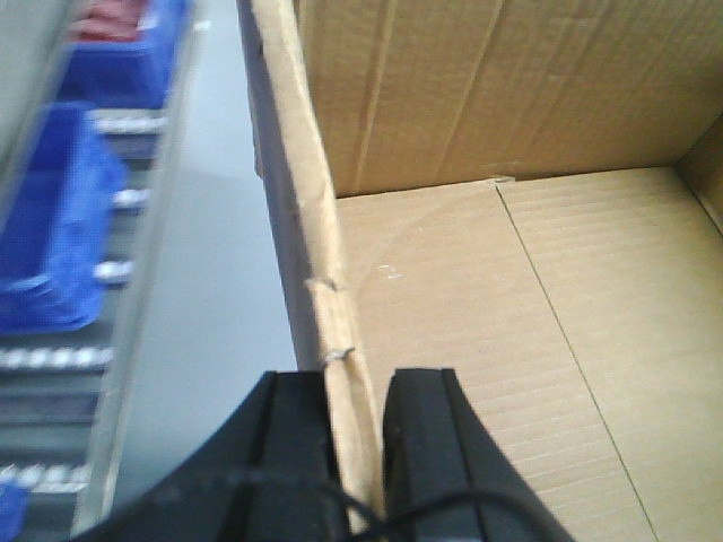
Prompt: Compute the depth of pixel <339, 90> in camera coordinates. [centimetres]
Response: 27

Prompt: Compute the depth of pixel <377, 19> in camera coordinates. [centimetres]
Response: 24

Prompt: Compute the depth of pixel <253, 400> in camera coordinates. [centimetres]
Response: 9

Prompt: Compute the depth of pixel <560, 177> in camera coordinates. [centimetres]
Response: 38

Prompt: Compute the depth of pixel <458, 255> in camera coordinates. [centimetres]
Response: 34

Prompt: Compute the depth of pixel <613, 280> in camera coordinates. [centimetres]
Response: 34

